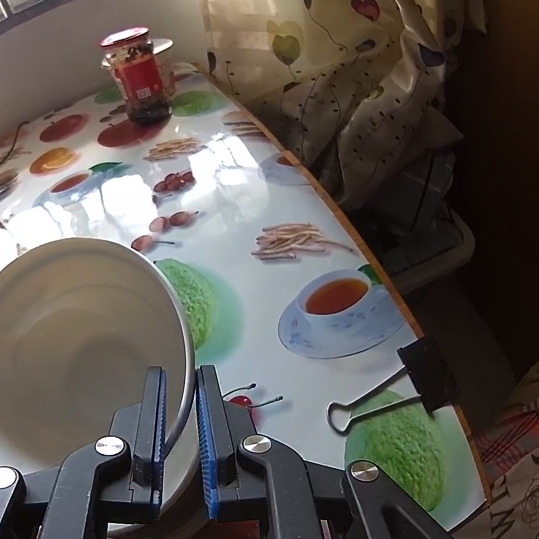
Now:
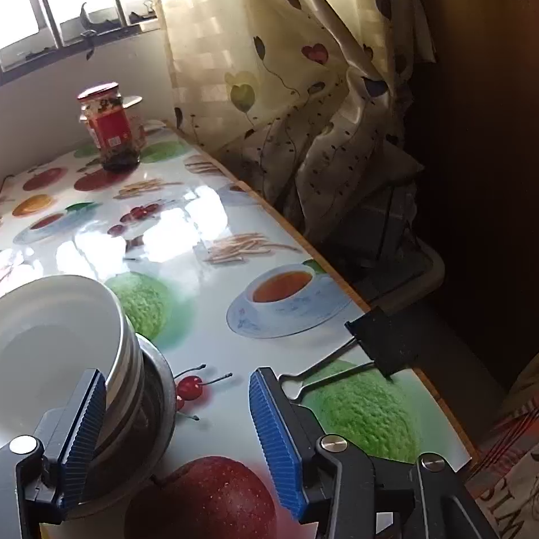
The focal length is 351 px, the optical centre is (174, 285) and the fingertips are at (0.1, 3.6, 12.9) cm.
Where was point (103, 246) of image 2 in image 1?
[136, 222]
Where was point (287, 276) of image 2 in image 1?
[342, 285]
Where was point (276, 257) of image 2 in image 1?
[331, 259]
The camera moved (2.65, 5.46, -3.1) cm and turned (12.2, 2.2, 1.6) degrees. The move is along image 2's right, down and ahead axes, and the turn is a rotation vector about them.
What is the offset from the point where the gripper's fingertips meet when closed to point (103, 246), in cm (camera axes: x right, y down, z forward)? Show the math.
Match in image 1: (136, 222)
Lens distortion: small
Without the rotation = (136, 222) rotated by (-12.2, -2.2, -1.6) degrees = (122, 299)
Shift in y = 299 - 246 = 53 px
Pixels from centre = 299 - 285 = 14 px
Depth = (focal length * move down - pixels from centre * move ahead) / shift = (351 * 5.46 - 14 * (-3.1)) / 53 = (1916.46 - (-43.4)) / 53 = 1959.86 / 53 = 37.0 cm
Right of the camera ~ -7.7 cm
Down from the camera ~ -4.2 cm
From the fingertips = (right, down, depth) - fingertips = (-7.7, -4.2, 37.0) - (0.1, 3.6, 12.9) = (-7.8, -7.8, 24.1) cm
Between the fingers? no
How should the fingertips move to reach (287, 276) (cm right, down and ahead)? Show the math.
Match in image 1: (342, 285)
Lens distortion: large, but it has little effect on this depth
Without the rotation = (342, 285) rotated by (-12.2, -2.2, -1.6) degrees = (330, 356)
Shift in y = 356 - 276 = 80 px
Pixels from centre = 356 - 285 = 71 px
Depth = (focal length * move down - pixels from centre * move ahead) / shift = (351 * 5.46 - 71 * (-3.1)) / 80 = (1916.46 - (-220.1)) / 80 = 2136.56 / 80 = 26.7 cm
Right of the camera ~ 9.0 cm
Down from the camera ~ -0.7 cm
From the fingertips = (right, down, depth) - fingertips = (9.0, -0.7, 26.7) - (0.1, 3.6, 12.9) = (8.9, -4.3, 13.8) cm
Between the fingers? no
